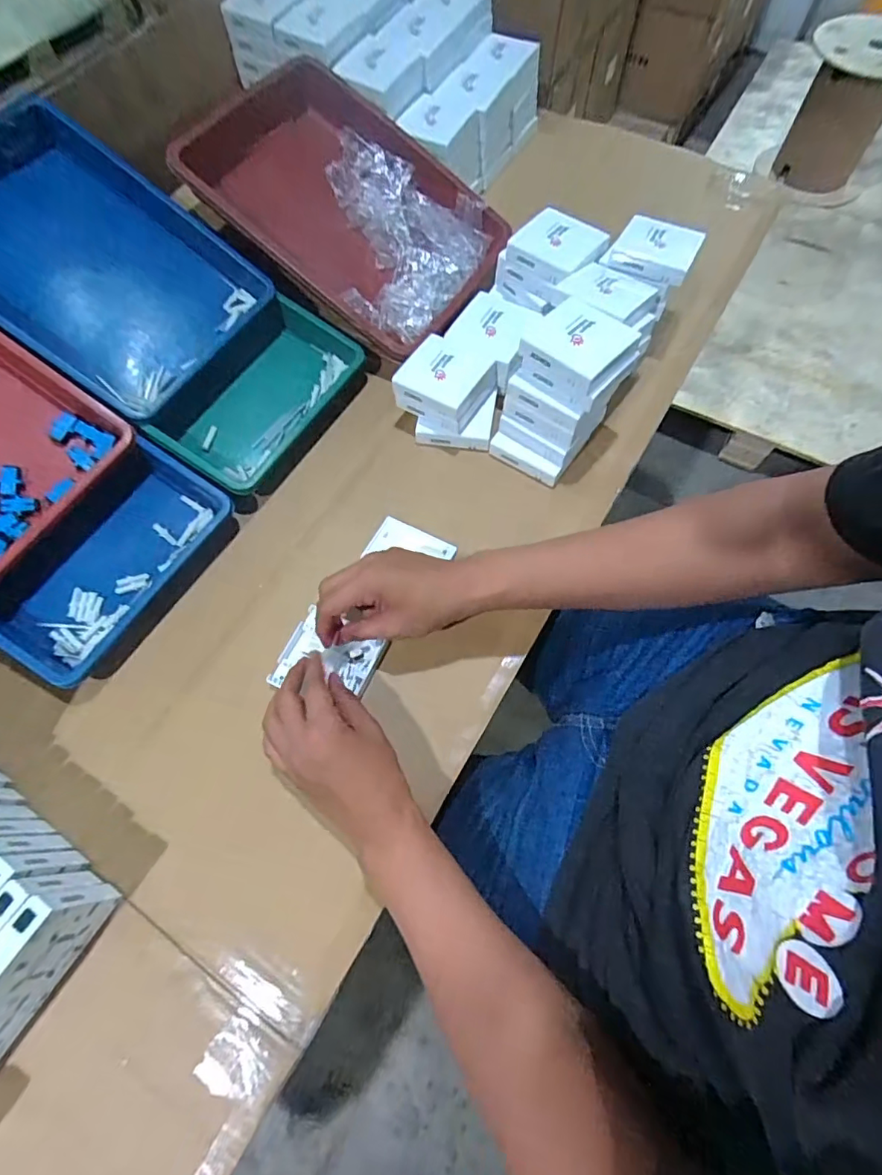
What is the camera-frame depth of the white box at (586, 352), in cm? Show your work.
Opposite edges: (532, 327), (613, 370)
Real size across the line of sight ~ 9.0 cm
Size in the image = sqrt((613 - 532)**2 + (370 - 327)**2) = 92 px
Focal length ~ 520 px
Depth = focal length * real size / size in the image = 520 * 9.0 / 92 = 50.9 cm
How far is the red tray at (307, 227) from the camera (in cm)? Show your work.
Opposite edges: (232, 100), (462, 311)
Real size across the line of sight ~ 38.7 cm
Size in the image = sqrt((462 - 232)**2 + (311 - 100)**2) = 312 px
Depth = focal length * real size / size in the image = 520 * 38.7 / 312 = 64.5 cm
